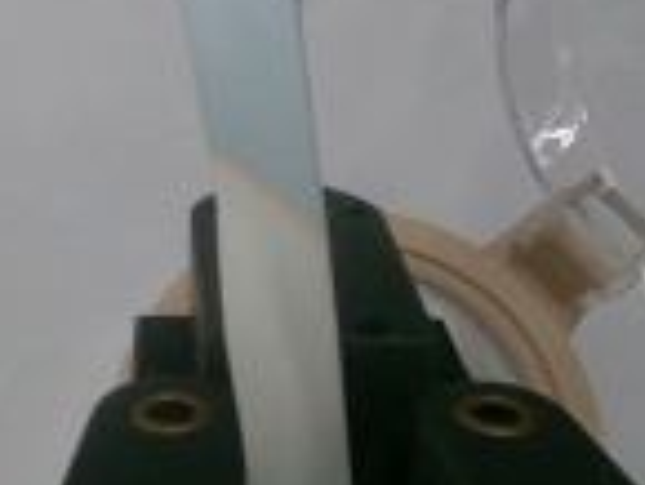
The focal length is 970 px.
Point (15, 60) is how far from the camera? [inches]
Approximately 10.3 in.
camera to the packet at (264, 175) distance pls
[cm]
Approximately 9.4 cm.
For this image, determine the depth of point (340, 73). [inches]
Approximately 11.1 in.
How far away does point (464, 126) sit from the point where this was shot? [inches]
Approximately 11.2 in.
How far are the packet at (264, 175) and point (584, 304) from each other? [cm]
Approximately 9.0 cm.
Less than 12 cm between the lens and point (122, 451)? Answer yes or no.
Yes.
